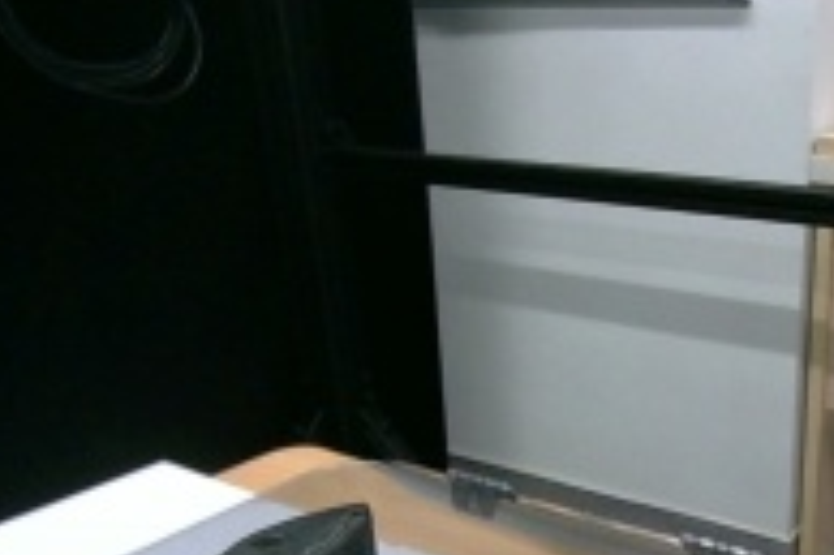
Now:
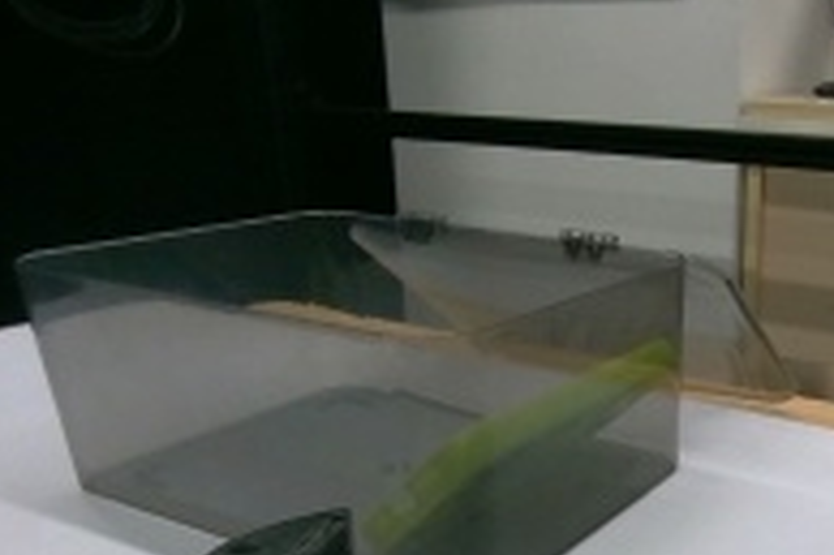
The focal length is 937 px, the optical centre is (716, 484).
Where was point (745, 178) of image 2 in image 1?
[817, 227]
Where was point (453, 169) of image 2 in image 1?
[492, 208]
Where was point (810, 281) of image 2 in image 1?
out of view
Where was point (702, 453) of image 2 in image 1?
out of view
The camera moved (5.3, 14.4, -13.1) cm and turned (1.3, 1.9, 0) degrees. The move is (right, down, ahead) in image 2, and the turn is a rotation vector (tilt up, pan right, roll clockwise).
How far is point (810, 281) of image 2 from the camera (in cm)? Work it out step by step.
In image 1: out of view, so can't triangulate
Depth by eye ≈ 156.0 cm
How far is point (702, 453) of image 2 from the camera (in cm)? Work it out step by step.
In image 1: out of view, so can't triangulate
Depth by eye ≈ 46.1 cm
